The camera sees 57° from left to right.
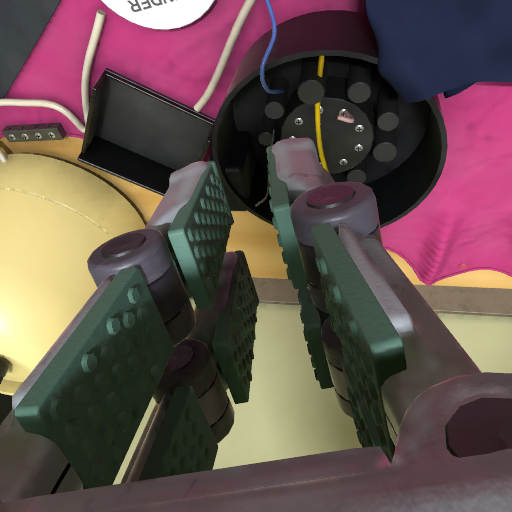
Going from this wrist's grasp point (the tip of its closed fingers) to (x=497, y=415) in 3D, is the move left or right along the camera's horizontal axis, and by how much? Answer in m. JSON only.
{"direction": "right", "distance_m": 0.018}

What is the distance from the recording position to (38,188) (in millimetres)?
368

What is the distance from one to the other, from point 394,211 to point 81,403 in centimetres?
28.8

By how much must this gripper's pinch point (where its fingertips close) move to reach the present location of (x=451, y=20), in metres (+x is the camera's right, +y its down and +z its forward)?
(0.091, -0.112, 0.092)

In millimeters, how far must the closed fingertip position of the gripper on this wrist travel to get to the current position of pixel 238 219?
296

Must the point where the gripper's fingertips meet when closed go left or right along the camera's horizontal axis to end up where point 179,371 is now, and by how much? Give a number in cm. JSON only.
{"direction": "left", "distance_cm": 1.8}

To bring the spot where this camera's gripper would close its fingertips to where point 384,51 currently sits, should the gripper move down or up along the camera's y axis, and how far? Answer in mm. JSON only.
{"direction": "up", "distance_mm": 100}

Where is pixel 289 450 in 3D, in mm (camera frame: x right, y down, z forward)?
(50, 291, 698)

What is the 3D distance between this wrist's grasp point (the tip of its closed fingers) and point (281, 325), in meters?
0.720

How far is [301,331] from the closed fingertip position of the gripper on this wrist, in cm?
71.2

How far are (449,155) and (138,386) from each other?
31.4 centimetres

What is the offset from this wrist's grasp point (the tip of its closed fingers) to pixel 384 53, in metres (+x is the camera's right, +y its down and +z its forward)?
(0.061, -0.099, 0.099)

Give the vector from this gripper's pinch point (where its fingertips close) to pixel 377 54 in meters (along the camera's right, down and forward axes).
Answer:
(0.060, -0.102, 0.108)

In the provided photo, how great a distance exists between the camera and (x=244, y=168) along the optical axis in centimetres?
31.9

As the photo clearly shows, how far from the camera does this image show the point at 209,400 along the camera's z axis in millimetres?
105

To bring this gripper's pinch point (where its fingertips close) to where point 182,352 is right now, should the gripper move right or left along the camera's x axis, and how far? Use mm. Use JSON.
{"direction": "left", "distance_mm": 18}

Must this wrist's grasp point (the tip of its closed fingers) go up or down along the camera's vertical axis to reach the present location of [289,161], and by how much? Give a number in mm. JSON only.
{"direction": "up", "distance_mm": 23}

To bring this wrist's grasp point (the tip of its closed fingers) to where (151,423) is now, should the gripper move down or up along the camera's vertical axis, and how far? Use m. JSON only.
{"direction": "down", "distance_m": 0.033}

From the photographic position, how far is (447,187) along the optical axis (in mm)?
357

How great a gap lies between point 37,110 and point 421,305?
373 millimetres
